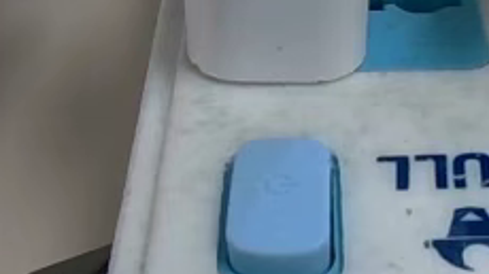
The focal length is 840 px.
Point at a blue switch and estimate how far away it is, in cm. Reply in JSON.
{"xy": [281, 234], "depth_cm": 8.5}
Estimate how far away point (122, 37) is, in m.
0.161
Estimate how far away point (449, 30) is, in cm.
11.4
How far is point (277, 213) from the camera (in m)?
0.087
